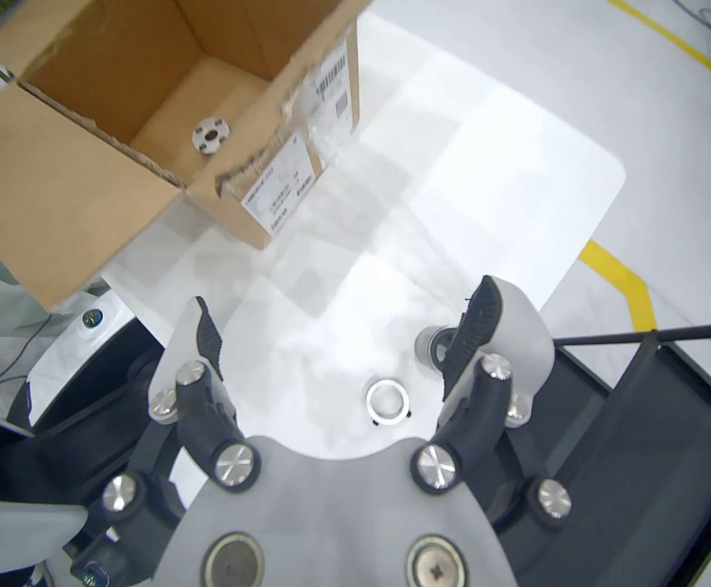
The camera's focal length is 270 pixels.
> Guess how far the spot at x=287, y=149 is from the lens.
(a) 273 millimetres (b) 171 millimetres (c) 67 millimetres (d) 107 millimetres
a
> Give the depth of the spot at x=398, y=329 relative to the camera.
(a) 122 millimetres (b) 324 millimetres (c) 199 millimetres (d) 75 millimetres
b
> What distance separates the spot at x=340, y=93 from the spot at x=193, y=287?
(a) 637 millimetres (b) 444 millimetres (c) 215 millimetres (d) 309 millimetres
d
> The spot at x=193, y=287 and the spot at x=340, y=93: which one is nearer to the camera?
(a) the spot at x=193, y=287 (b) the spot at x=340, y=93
b
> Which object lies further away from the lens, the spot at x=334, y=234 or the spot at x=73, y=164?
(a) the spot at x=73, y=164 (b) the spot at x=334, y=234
b
